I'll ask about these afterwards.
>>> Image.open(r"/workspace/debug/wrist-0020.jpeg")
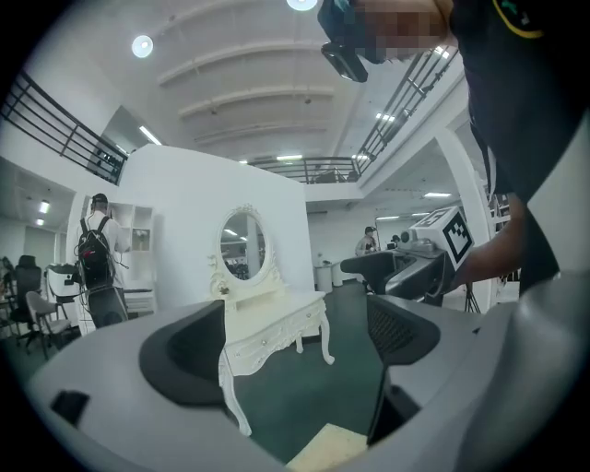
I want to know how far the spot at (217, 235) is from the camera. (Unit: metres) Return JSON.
{"estimate_m": 0.938}
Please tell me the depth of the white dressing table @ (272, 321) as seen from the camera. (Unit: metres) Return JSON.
{"estimate_m": 0.707}
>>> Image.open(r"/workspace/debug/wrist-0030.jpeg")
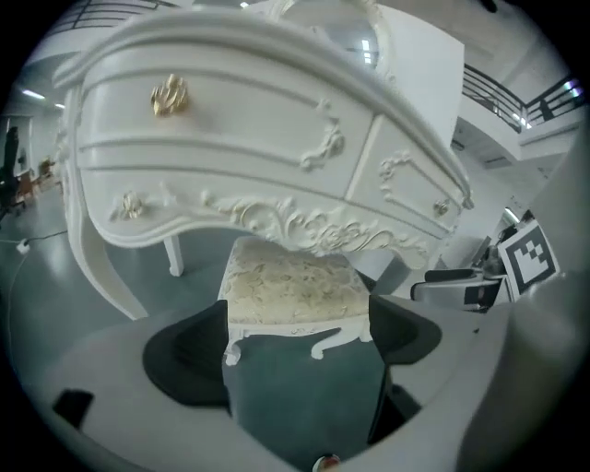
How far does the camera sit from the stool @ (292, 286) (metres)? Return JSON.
{"estimate_m": 0.282}
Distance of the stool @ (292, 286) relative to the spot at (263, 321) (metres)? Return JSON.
{"estimate_m": 0.090}
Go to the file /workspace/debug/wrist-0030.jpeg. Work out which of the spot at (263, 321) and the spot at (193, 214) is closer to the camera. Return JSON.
{"estimate": "spot at (193, 214)"}
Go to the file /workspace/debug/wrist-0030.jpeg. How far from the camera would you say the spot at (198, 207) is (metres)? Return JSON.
{"estimate_m": 0.130}
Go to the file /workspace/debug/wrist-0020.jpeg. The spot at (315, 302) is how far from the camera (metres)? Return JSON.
{"estimate_m": 1.015}
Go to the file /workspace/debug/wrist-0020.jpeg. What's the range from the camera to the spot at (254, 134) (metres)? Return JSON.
{"estimate_m": 4.761}
